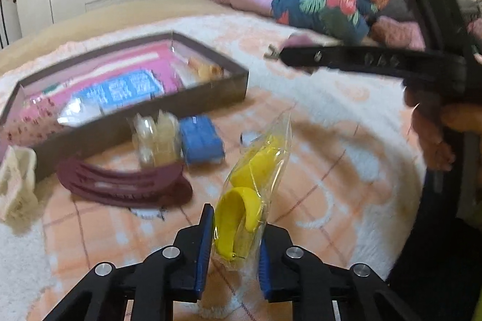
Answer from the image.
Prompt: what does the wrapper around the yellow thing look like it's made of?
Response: It looks like thin clear plastic.

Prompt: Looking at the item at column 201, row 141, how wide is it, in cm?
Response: approximately 3.1 centimetres

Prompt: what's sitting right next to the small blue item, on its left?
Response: a clear packet with something beige in it

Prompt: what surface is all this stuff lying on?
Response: an orange and white patterned cloth

